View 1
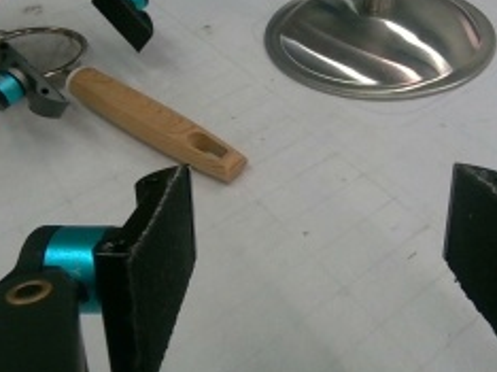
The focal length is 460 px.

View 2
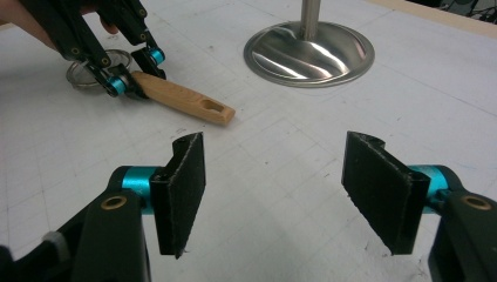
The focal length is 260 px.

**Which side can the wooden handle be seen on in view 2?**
left

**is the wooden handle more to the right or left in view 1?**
left

